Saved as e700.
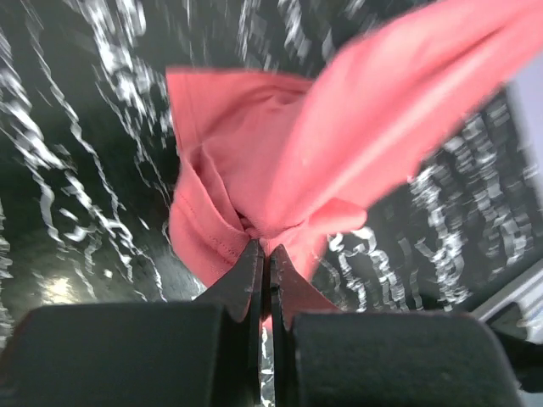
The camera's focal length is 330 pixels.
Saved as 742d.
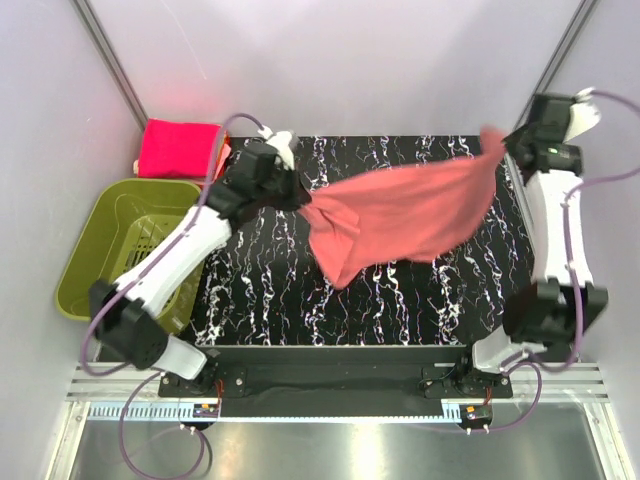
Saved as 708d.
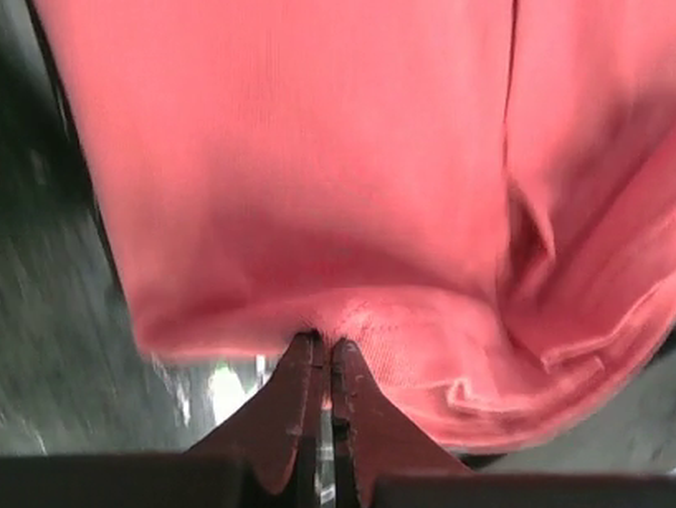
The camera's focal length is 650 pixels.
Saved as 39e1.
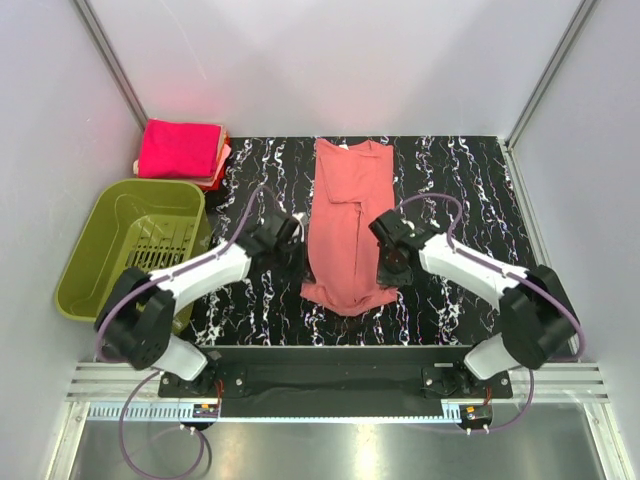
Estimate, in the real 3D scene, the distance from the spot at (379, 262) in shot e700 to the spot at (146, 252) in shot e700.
About 30.2cm

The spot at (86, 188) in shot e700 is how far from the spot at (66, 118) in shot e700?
About 7.1cm

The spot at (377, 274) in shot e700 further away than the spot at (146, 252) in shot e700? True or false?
True

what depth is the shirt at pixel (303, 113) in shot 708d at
About 18.4cm

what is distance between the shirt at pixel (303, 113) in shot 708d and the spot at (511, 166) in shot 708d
About 8.3cm

